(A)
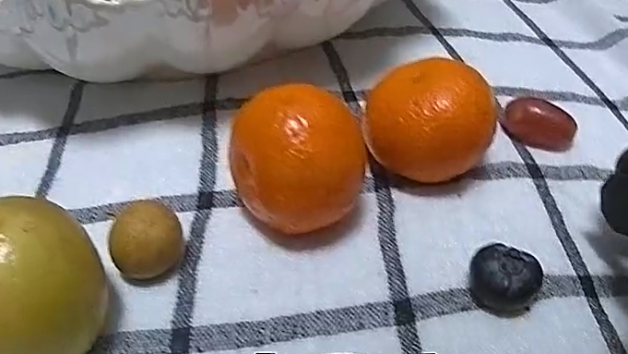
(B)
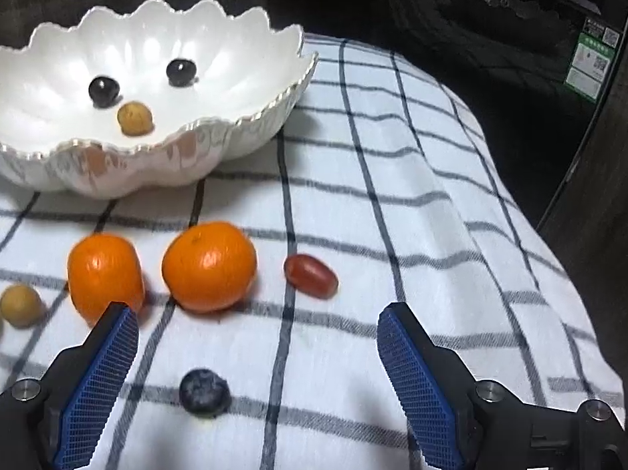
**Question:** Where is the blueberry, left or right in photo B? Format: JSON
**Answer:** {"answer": "left"}

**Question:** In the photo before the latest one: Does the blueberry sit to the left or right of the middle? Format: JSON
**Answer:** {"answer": "right"}

